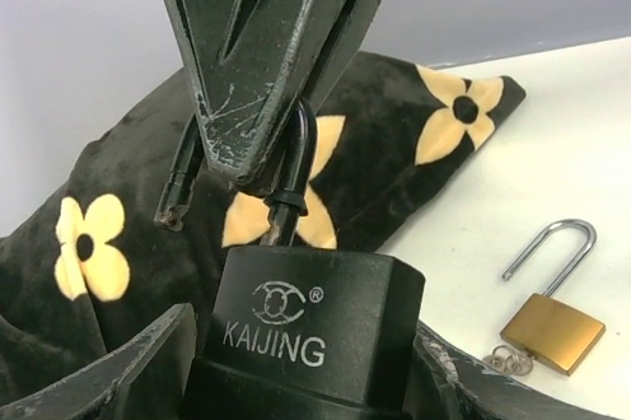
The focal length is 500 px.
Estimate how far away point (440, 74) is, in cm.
51.6
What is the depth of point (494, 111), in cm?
53.1
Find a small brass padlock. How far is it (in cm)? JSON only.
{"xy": [552, 331], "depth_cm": 35.8}
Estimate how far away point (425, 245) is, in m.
0.496
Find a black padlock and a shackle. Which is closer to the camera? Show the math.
Black padlock: at (298, 379), depth ≈ 10.5 cm
Shackle: at (570, 223), depth ≈ 42.1 cm
Depths: 10.5 < 42.1
Answer: black padlock
